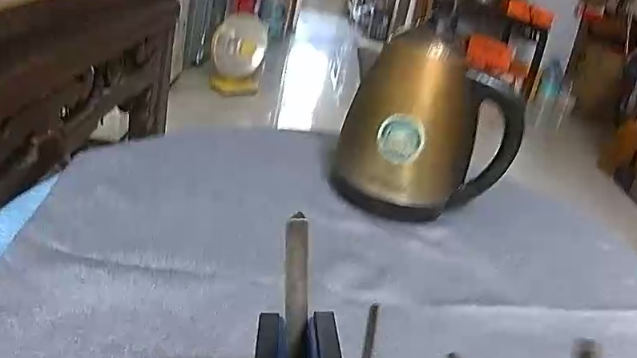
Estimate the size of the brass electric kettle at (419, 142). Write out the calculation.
Actual size ~ 19.6 cm
Opposite edges: (371, 211), (470, 73)
Size in the image = sqrt((470 - 371)**2 + (211 - 73)**2) = 170 px
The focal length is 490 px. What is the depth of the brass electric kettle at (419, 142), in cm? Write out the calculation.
Distance = focal length * actual size / size in the image = 490 * 19.6 / 170 = 56.5 cm
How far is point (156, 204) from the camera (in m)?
0.503
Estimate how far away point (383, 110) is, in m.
0.529
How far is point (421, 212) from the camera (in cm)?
55.9
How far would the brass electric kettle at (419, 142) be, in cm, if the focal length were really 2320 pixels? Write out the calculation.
Distance = focal length * actual size / size in the image = 2320 * 19.6 / 170 = 267.5 cm
